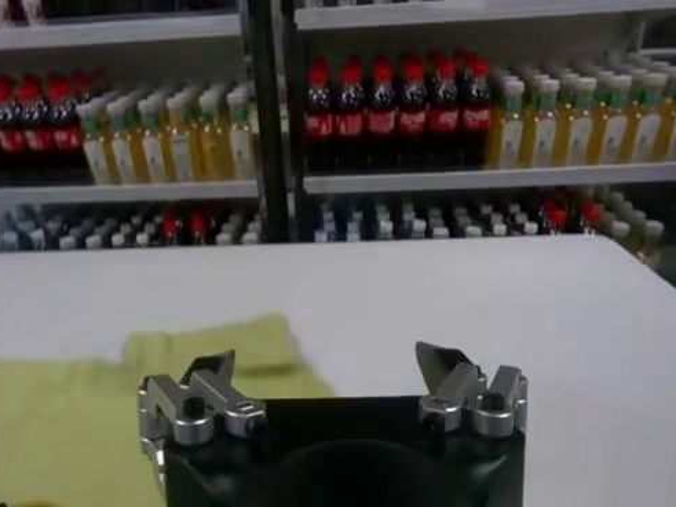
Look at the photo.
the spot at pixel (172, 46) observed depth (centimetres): 121
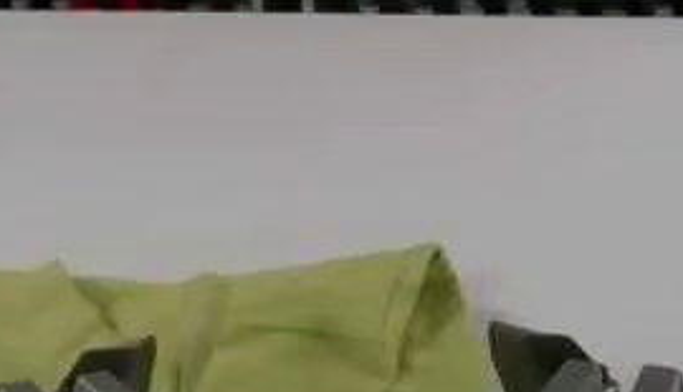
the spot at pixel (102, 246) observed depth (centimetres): 36
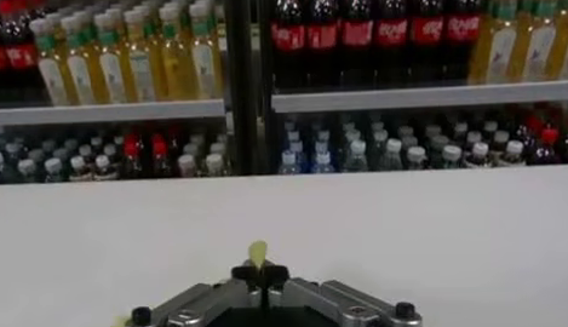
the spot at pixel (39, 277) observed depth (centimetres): 29
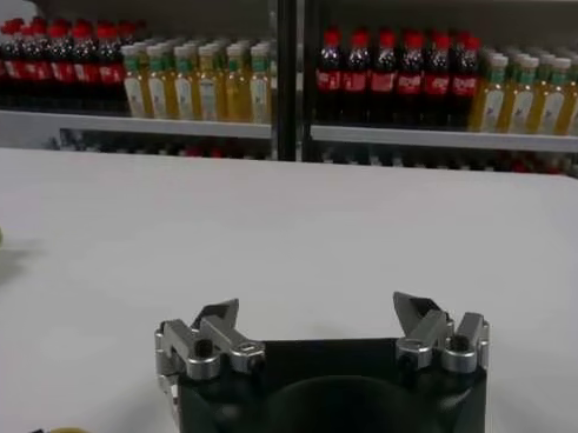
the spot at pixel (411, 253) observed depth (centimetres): 37
